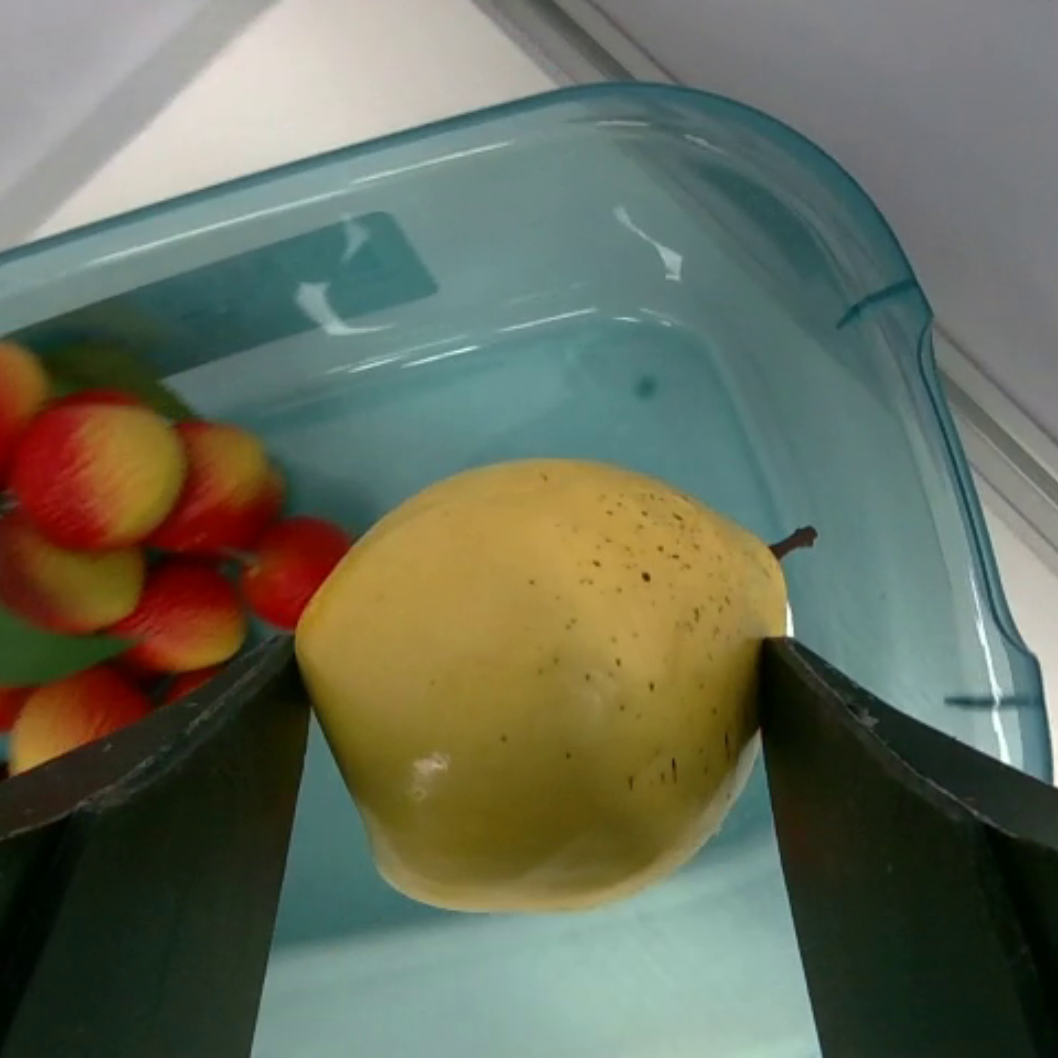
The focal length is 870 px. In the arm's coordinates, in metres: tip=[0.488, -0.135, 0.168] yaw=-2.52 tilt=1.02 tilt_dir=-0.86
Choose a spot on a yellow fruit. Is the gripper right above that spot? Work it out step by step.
Yellow fruit: pixel (549, 673)
Spot straight below the gripper: (538, 653)
Offset right in the picture ~ 0.007 m
Offset up in the picture ~ -0.002 m
Picture right, in the arm's axes = (cos(yaw), sin(yaw)) = (cos(-2.52), sin(-2.52)) = (-0.813, -0.582)
Picture up, in the arm's axes = (-sin(yaw), cos(yaw)) = (0.582, -0.813)
Move = offset right * picture right + offset up * picture up = 0.007 * (-0.813, -0.582) + (-0.002) * (0.582, -0.813) = (-0.007, -0.002) m
New position = tip + move = (0.488, -0.135) + (-0.007, -0.002) = (0.481, -0.137) m
Distance to move = sqrt((-0.007)**2 + (-0.002)**2) = 0.007 m
Lined up (within 0.02 m)? 0.007 < 0.02, so yes
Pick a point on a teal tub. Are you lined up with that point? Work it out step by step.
Teal tub: pixel (891, 441)
Spot straight below the gripper: (538, 653)
Offset right in the picture ~ 0.077 m
Offset up in the picture ~ 0.053 m
Picture right, in the arm's axes = (cos(yaw), sin(yaw)) = (cos(-2.52), sin(-2.52)) = (-0.813, -0.582)
Picture up, in the arm's axes = (-sin(yaw), cos(yaw)) = (0.582, -0.813)
Move = offset right * picture right + offset up * picture up = 0.077 * (-0.813, -0.582) + 0.053 * (0.582, -0.813) = (-0.032, -0.088) m
New position = tip + move = (0.488, -0.135) + (-0.032, -0.088) = (0.456, -0.223) m
Distance to move = sqrt((-0.032)**2 + (-0.088)**2) = 0.094 m
Lined up (within 0.02 m)? 0.094 >= 0.02, so no
